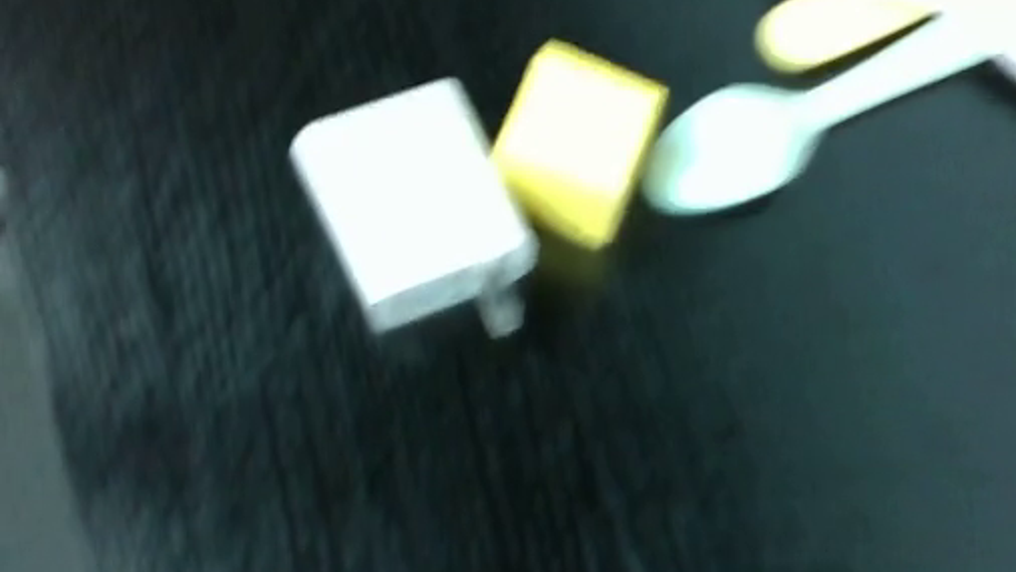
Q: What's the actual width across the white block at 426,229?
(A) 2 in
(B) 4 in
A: A
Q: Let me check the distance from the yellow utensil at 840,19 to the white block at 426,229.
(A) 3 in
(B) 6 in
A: B
